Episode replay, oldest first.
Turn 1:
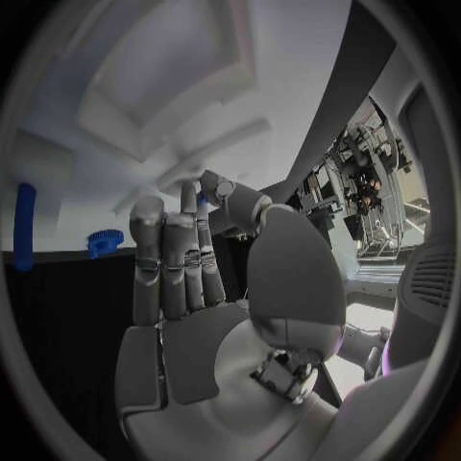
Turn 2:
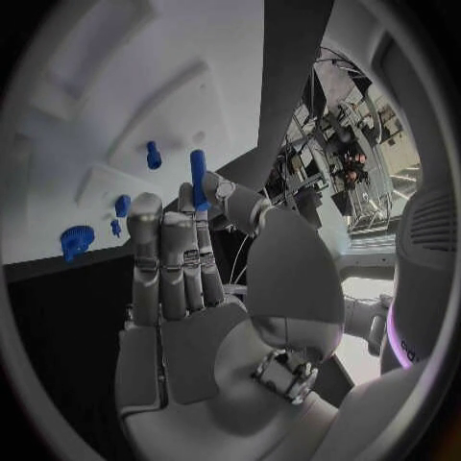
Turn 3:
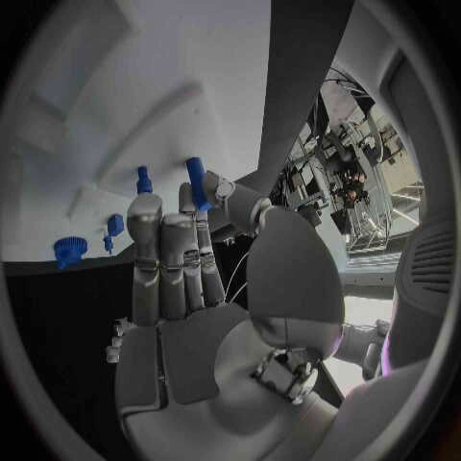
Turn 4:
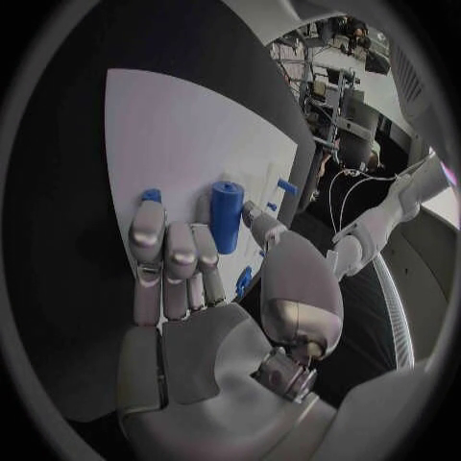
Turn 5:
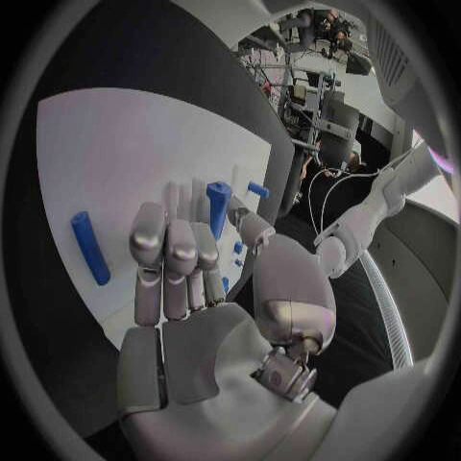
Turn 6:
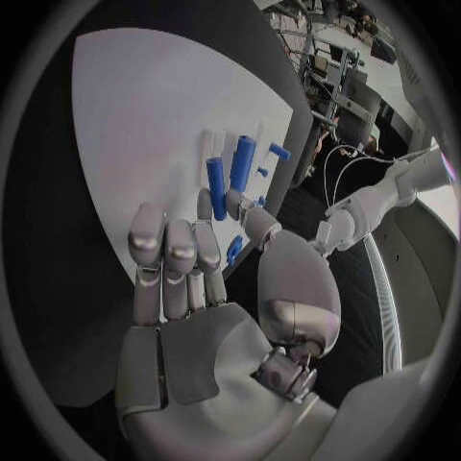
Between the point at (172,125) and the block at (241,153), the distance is 9 cm.
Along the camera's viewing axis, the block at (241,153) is 15 cm out.
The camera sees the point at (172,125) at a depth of 9 cm.
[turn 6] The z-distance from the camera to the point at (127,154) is 8 cm.
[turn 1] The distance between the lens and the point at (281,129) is 10 cm.
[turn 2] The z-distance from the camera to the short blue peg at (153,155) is 10 cm.
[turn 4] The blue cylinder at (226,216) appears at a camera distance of 14 cm.
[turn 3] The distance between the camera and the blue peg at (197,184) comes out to 12 cm.
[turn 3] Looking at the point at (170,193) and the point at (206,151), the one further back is the point at (170,193).
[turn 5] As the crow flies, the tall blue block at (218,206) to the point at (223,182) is 5 cm.
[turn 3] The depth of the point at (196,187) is 12 cm.
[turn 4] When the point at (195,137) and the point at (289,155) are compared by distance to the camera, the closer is the point at (195,137).
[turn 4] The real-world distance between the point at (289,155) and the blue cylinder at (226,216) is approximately 25 cm.
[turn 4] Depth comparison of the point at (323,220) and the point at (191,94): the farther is the point at (323,220).
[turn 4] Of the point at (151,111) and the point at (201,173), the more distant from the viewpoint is the point at (201,173).
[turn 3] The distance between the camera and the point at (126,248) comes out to 28 cm.
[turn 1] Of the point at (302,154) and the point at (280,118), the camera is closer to the point at (280,118).
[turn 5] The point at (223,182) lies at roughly 19 cm from the camera.
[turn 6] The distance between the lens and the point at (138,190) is 10 cm.
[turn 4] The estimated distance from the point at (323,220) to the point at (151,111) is 350 cm.
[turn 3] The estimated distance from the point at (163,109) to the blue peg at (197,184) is 6 cm.
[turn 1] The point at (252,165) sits 15 cm from the camera.
